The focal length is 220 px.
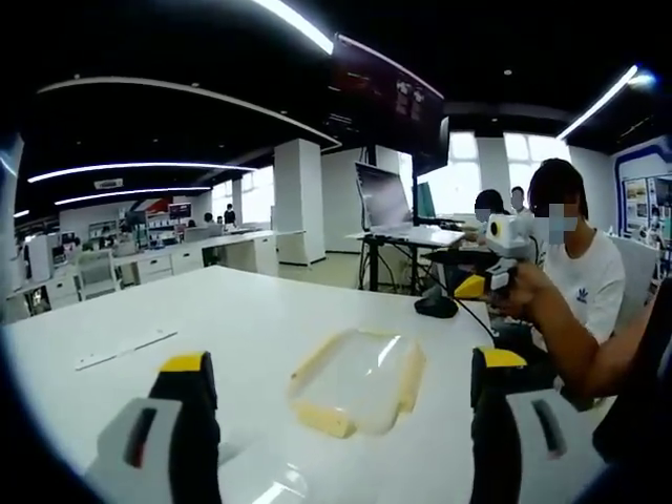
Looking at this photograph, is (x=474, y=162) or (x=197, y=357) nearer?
(x=197, y=357)

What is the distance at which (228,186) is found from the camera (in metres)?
5.23

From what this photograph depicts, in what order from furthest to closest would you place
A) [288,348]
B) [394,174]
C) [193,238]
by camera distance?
[193,238], [394,174], [288,348]

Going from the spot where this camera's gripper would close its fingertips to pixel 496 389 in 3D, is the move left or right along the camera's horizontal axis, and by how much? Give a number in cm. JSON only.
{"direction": "right", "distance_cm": 6.3}

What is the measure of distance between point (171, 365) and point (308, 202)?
4233 mm

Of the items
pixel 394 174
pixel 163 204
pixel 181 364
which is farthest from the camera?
pixel 163 204

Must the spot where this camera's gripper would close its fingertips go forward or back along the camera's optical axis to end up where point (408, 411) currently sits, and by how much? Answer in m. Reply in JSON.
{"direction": "forward", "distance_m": 0.071}

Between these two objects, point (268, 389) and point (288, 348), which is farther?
point (288, 348)

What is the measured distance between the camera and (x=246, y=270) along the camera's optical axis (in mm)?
2885

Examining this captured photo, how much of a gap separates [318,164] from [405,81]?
4000 mm

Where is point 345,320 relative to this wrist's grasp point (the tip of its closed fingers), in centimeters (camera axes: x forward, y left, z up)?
(31.7, -1.2, -9.1)

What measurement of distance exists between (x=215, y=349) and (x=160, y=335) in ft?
0.54

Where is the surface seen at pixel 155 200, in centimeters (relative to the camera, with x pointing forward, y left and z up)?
(469.3, 548.2, 153.5)

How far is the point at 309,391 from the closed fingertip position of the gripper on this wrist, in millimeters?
176

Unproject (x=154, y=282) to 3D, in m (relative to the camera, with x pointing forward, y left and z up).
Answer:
(0.696, 0.805, -0.133)

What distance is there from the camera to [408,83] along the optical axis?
0.64 m

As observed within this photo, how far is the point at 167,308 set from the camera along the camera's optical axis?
47.0 cm

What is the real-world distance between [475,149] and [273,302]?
455.6cm

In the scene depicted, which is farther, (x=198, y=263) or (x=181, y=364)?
(x=198, y=263)

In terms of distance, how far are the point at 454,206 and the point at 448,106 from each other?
75.08 inches

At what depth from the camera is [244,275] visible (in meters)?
0.83

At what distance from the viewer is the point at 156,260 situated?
5.310 ft

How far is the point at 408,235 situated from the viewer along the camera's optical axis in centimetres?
62.9

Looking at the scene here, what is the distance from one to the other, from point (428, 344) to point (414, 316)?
0.364ft

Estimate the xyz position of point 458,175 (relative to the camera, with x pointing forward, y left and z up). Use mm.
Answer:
(3710, -2273, 1483)

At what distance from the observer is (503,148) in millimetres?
3130

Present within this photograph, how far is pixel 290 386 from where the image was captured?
24.8 centimetres
